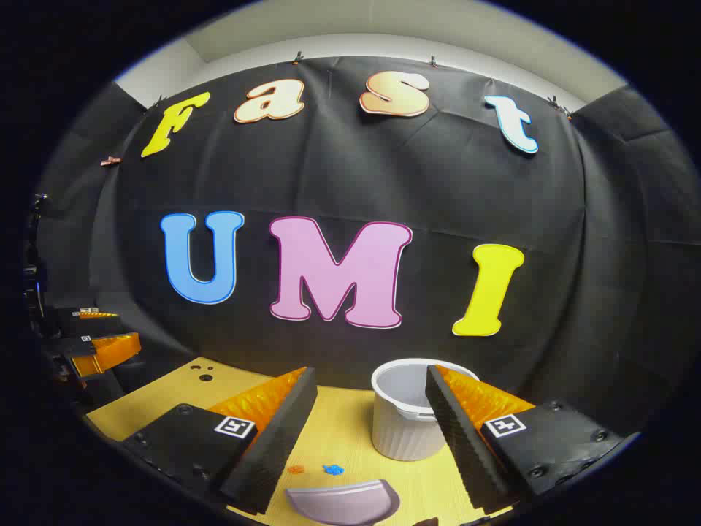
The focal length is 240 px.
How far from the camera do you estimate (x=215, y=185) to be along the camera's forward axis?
1.747 feet

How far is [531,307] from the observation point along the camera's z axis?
1.703ft

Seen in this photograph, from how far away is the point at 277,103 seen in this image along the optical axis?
47.5 cm

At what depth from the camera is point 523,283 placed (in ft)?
1.673

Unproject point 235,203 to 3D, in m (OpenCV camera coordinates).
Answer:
(-0.300, -0.175, 0.537)

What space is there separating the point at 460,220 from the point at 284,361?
0.650m

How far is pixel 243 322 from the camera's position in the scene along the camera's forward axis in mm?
604

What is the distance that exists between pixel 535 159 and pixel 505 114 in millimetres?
176

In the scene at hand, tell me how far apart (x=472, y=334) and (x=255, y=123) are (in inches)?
34.81

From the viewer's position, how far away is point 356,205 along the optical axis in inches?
20.01

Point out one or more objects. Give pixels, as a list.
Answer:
- greyish dustpan (342,500)
- white ribbed garbage bin (404,413)

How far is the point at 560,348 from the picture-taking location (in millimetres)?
485

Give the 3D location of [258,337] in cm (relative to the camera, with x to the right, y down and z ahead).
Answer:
(-26.8, 23.9, 60.8)

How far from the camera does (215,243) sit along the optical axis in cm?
55.1

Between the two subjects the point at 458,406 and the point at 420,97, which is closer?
the point at 458,406

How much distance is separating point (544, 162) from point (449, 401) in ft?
2.461

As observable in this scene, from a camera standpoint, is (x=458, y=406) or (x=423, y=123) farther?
(x=423, y=123)
